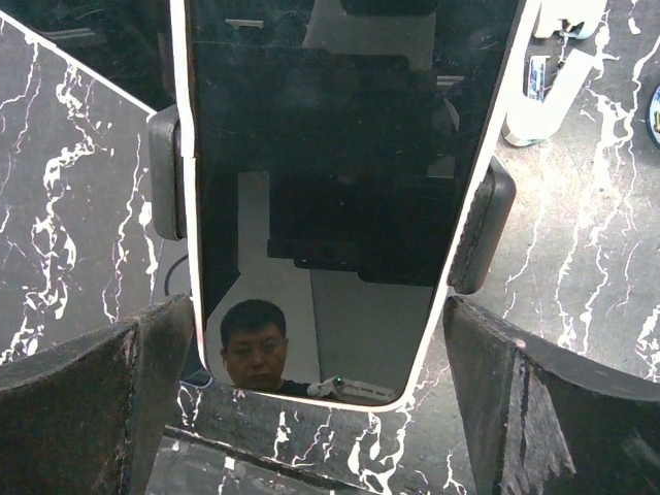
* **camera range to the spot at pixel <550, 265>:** 31.6 cm.
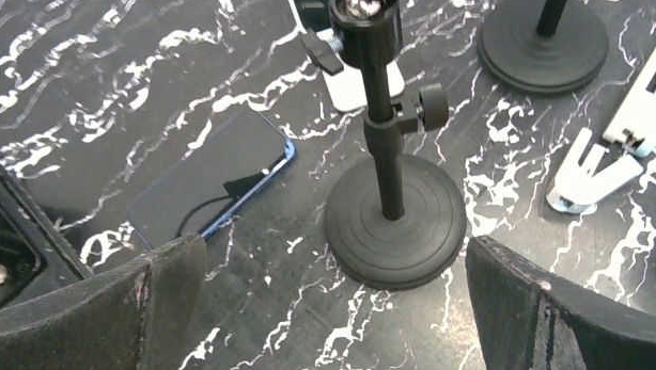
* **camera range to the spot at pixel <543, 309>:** 8.7 cm.
